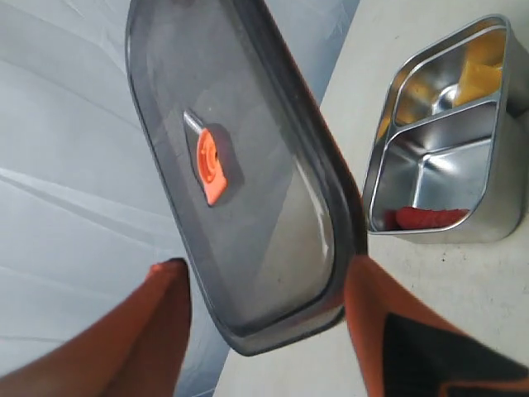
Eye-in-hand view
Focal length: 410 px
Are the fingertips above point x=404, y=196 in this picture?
No.

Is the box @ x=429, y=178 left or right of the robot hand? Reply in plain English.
The answer is right.

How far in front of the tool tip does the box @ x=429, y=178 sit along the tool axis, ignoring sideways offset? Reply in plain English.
Looks like 32.3 cm.

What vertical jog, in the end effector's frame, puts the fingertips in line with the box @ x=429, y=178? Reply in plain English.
You'd move 8.5 cm down.

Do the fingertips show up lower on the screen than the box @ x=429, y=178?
Yes.

